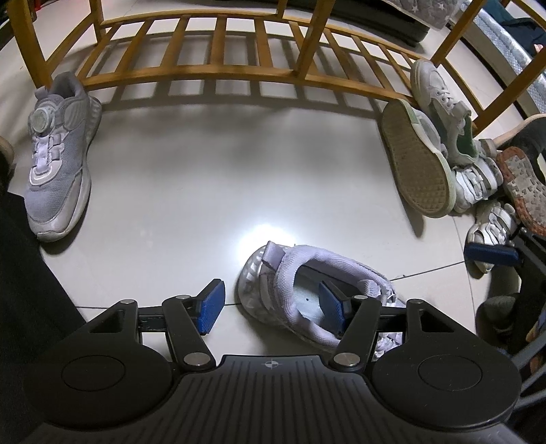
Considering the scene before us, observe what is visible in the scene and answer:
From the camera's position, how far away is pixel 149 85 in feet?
1.02

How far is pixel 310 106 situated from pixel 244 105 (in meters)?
0.10

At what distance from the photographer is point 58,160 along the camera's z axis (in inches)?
7.29

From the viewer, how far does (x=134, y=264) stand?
0.23 metres

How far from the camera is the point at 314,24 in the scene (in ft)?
0.72

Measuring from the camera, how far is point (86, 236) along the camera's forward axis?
22.3 cm

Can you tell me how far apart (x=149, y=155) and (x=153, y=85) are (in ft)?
0.45

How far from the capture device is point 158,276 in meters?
0.23

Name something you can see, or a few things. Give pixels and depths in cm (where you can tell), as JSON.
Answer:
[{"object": "pale floor", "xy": [222, 178], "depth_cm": 27.8}, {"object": "matching grey sneaker", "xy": [56, 154]}, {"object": "wooden shoe rack", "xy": [218, 72], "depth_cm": 27.5}]

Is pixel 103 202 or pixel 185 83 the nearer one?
pixel 103 202

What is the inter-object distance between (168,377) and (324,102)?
401mm

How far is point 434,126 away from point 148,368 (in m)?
0.45

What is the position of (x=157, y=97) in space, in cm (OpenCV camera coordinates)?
(-16.4, -18.2, 30.5)

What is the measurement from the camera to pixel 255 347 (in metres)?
0.22

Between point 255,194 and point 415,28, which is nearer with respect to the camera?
point 255,194

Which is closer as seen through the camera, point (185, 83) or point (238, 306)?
point (238, 306)

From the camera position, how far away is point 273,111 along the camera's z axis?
0.33 metres

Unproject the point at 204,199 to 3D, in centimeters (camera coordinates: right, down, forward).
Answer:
(-7.2, -2.7, 26.5)
